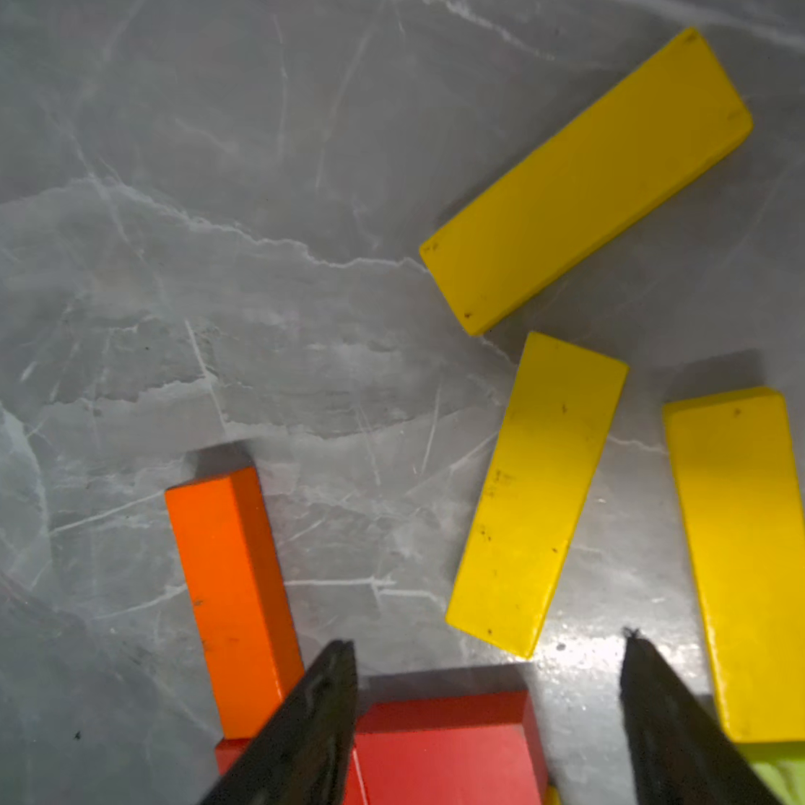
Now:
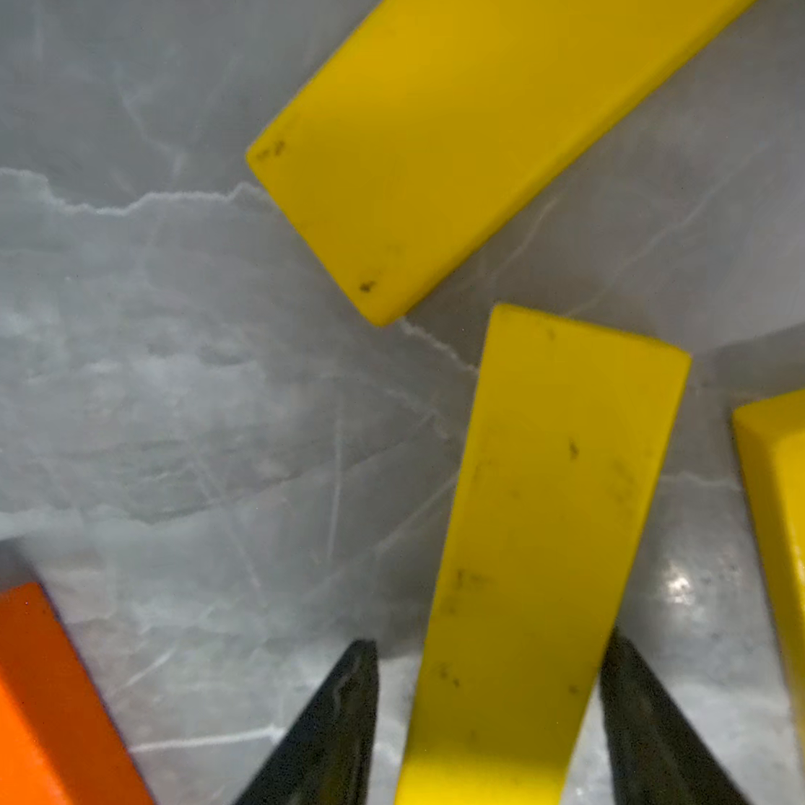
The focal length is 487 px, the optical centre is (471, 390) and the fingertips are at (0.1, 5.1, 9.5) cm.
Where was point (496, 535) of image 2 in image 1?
[518, 452]
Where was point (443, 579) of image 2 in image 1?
[488, 479]
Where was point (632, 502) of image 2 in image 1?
[593, 441]
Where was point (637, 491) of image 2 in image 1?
[596, 435]
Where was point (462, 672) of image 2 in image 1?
[493, 532]
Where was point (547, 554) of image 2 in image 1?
[546, 467]
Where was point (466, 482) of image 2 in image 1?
[506, 422]
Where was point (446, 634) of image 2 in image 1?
[486, 508]
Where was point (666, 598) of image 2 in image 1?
[622, 518]
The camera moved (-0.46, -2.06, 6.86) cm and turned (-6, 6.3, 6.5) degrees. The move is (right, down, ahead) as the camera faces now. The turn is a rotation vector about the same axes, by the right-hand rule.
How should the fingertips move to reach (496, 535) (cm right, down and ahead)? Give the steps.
In image 1: (518, 452)
Lens distortion: small
Corrected for the turn = (518, 452) rotated by (6, -6.3, -6.5) degrees = (468, 398)
Parallax in y = 398 − 535 = -137 px
Pixels from centre = 398 − 390 = 8 px
Depth = (focal length × move down − pixels from centre × move ahead) / parallax = (487 × (-2.06) − 8 × 6.86) / (-137) = (-1003.22 − 54.88) / (-137) = -1058.1 / (-137) = 7.7 cm
Right of the camera ≈ 0.4 cm
Down from the camera ≈ 2.1 cm
Offset = (right, down, depth) − fingertips = (0.4, 2.1, 7.7) − (0.1, 5.1, 9.5) = (0.3, -3.0, -1.8) cm
Would the fingertips close on that exact spot? no
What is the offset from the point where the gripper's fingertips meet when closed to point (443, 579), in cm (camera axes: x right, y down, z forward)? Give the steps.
In image 1: (488, 479)
Lens distortion: small
Corrected for the turn = (488, 479) rotated by (6, -6.3, -6.5) degrees = (442, 428)
Parallax in y = 428 − 579 = -151 px
Pixels from centre = 428 − 390 = 38 px
Depth = (focal length × move down − pixels from centre × move ahead) / parallax = (487 × (-2.06) − 38 × 6.86) / (-151) = (-1003.22 − 260.68) / (-151) = -1263.9 / (-151) = 8.4 cm
Right of the camera ≈ -0.5 cm
Down from the camera ≈ 3.0 cm
Offset = (right, down, depth) − fingertips = (-0.5, 3.0, 8.4) − (0.1, 5.1, 9.5) = (-0.6, -2.1, -1.1) cm
Would the fingertips close on that exact spot? no
